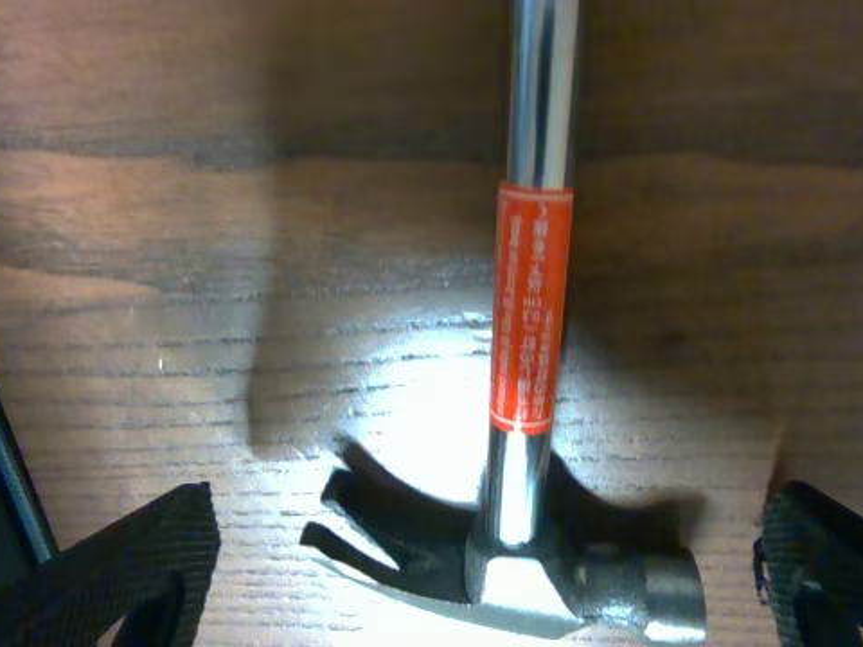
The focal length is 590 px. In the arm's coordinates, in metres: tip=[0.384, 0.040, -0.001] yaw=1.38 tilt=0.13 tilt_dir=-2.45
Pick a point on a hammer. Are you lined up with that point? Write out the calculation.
Hammer: pixel (509, 567)
Spot straight below the gripper: (460, 516)
Gap right in the image ≈ 0.009 m
Gap up in the image ≈ -0.004 m
Image right, in the arm's axes = (cos(yaw), sin(yaw)) = (cos(1.38), sin(1.38)) = (0.190, 0.982)
Image up, in the arm's axes = (-sin(yaw), cos(yaw)) = (-0.982, 0.190)
Move = gap right * image right + gap up * image up = 0.009 * (0.190, 0.982) + (-0.004) * (-0.982, 0.190) = (0.006, 0.008) m
Target = tip + move = (0.384, 0.040) + (0.006, 0.008) = (0.390, 0.048) m
Length of the move = sqrt(0.006^2 + 0.008^2) = 0.010 m
Lined up (within 0.02 m)? 0.010 < 0.02, so yes
